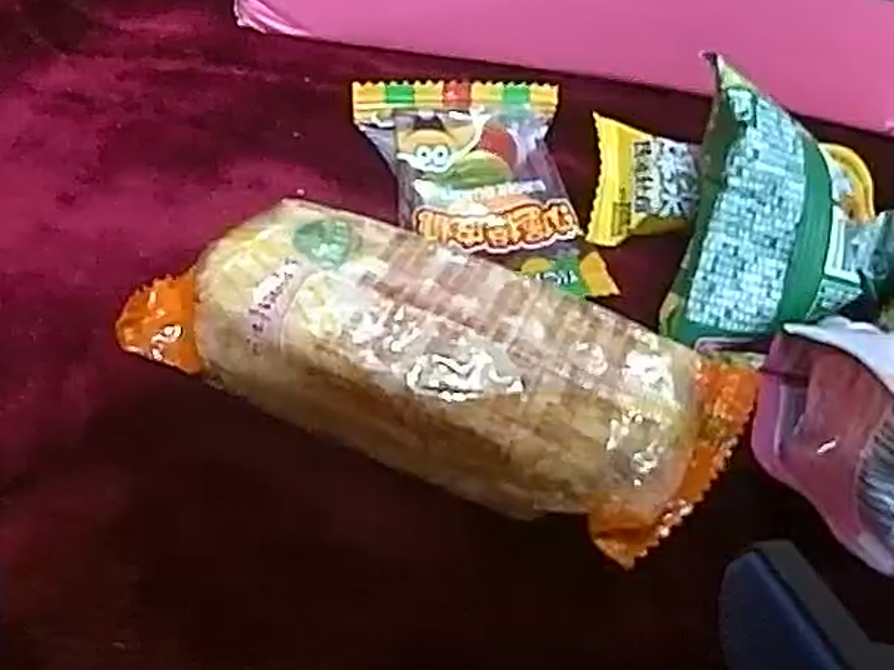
- Counting items across the picture from one side, which side, left or right, should you count from for the small candy packet at (467, 181) to be counted before the yellow packet at (641, 196)?
A) left
B) right
- A)
- If you edit the photo so the yellow packet at (641, 196) and the small candy packet at (467, 181) trade places, would the yellow packet at (641, 196) then be on the right or left of the small candy packet at (467, 181)?
A) left
B) right
- A)
